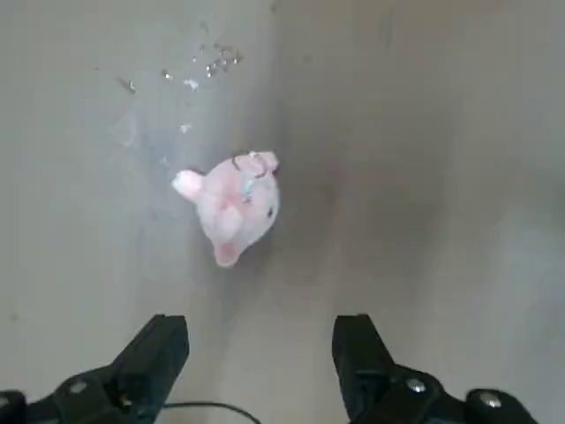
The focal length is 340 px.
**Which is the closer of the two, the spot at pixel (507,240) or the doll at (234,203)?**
doll at (234,203)

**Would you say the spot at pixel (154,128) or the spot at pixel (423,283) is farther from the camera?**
spot at pixel (423,283)

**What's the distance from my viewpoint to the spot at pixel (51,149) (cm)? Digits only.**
31.3

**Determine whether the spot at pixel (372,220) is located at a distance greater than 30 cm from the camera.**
yes

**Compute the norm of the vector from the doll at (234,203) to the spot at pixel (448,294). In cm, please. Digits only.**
28.5

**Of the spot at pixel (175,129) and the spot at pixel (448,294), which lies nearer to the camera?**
spot at pixel (175,129)

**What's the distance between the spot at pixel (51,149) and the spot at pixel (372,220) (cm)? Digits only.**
32.4

